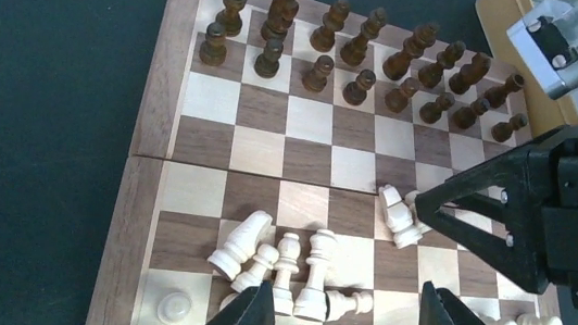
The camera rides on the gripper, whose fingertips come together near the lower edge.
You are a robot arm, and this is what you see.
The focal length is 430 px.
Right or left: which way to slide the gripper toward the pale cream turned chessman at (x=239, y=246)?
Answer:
Left, as far as I can tell.
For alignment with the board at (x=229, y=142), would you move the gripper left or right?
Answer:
Easy: left.
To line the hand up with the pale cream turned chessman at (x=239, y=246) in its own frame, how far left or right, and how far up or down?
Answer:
Move 2.2 in left and 2.3 in down.
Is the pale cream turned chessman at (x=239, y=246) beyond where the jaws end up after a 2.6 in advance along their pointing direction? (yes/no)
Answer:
Yes.
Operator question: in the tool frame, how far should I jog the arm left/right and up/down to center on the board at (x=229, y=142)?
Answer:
Move the gripper 2.8 in left and 1.0 in down.
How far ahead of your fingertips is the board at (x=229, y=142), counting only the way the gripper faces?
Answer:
6.1 in.
